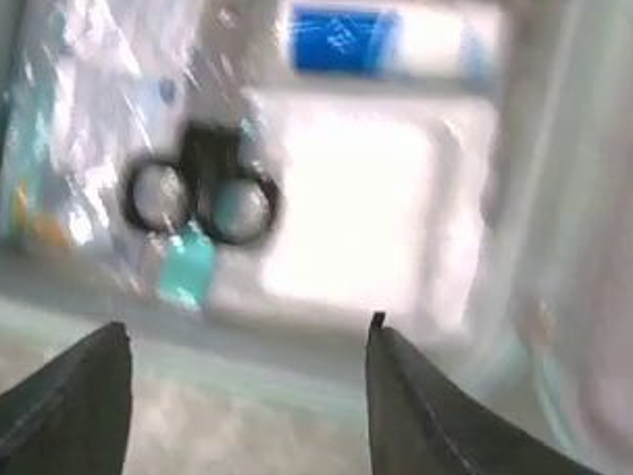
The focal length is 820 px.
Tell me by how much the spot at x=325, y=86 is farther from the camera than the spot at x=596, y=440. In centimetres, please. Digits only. 6.6
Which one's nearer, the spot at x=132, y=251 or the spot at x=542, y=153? spot at x=542, y=153
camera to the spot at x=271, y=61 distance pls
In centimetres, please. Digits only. 32.4
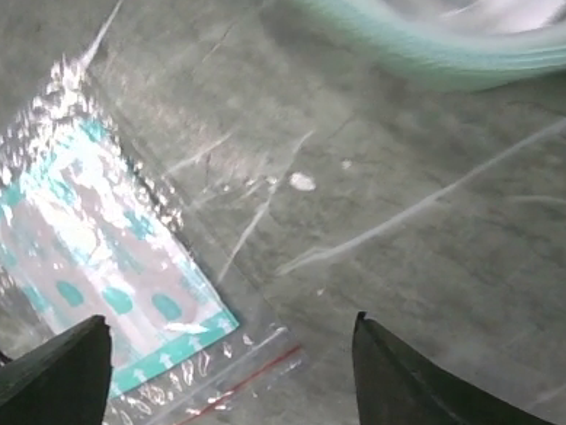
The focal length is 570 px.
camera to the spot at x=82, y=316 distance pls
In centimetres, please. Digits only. 21.5
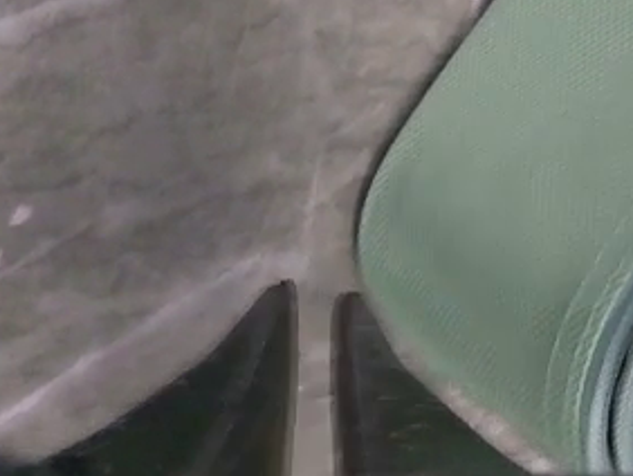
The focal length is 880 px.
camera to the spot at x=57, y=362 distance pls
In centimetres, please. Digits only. 18.9
